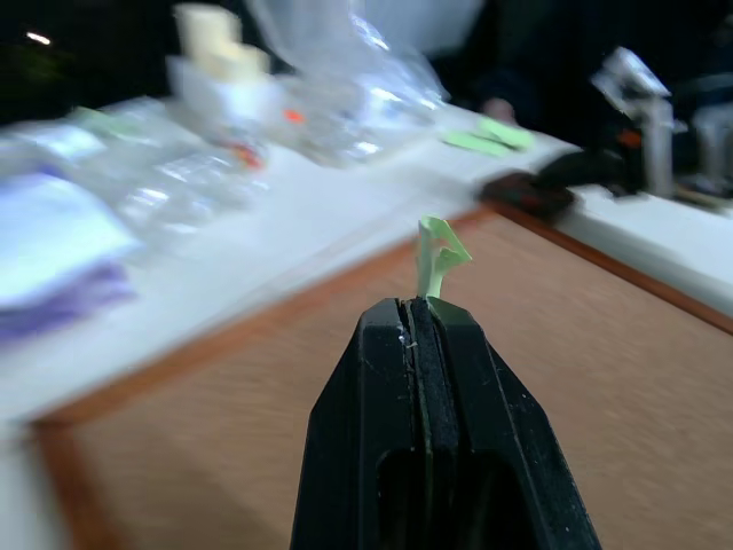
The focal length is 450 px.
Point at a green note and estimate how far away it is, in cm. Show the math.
Position in the image: (464, 140)
Edges: (444, 135), (510, 151)
Span in pixels = √((510 - 444)² + (151 - 135)²) = 68 px
Real span ≈ 8.8 cm
Depth = focal length × real span / span in pixels = 450 × 8.8 / 68 = 58.2 cm
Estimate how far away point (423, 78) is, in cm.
58.3
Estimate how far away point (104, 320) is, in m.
0.29
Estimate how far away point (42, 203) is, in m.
0.27
